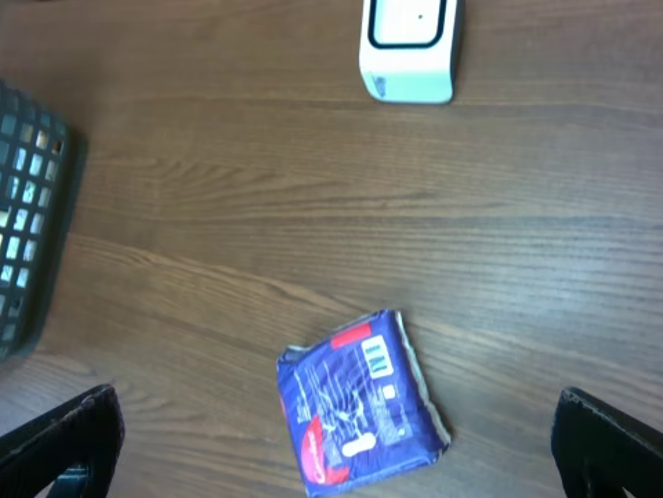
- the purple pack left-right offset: right by 0.026 m
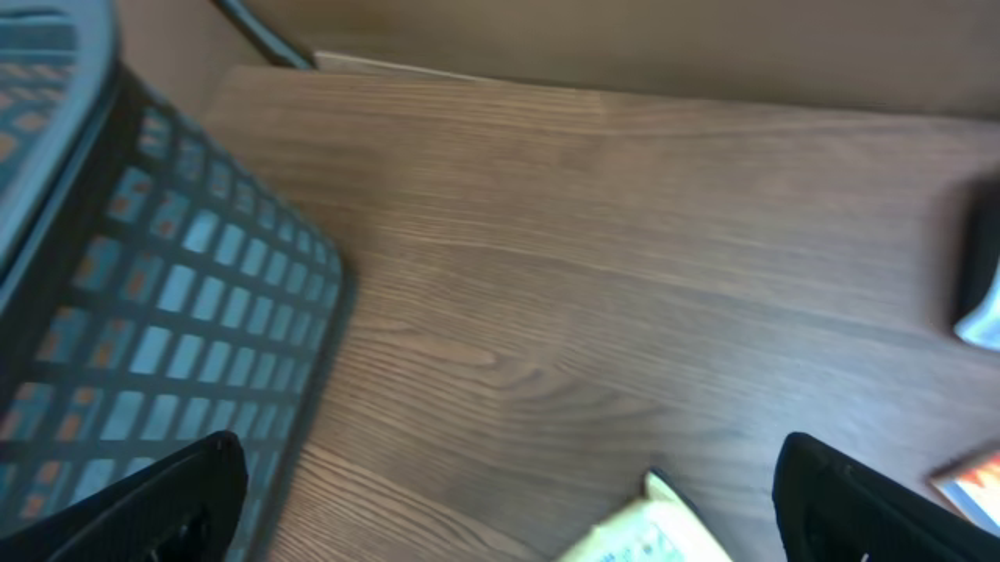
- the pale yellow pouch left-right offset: right by 0.096 m
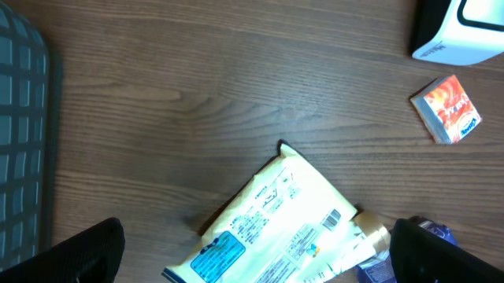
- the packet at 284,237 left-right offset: right by 0.039 m
